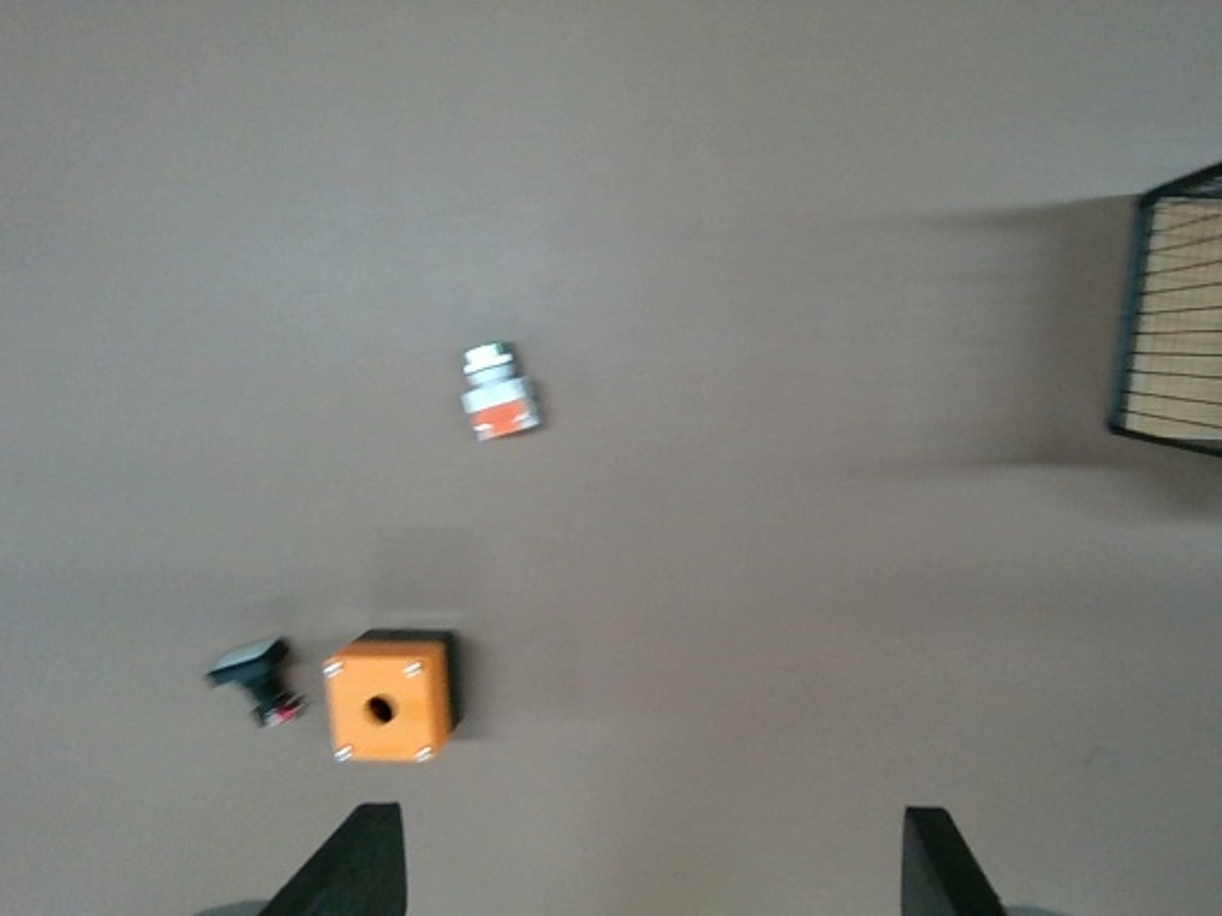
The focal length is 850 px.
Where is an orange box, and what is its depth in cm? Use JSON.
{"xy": [390, 683], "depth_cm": 58.9}
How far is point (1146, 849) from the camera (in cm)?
65.4
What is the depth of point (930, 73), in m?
0.543
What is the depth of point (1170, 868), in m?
0.657
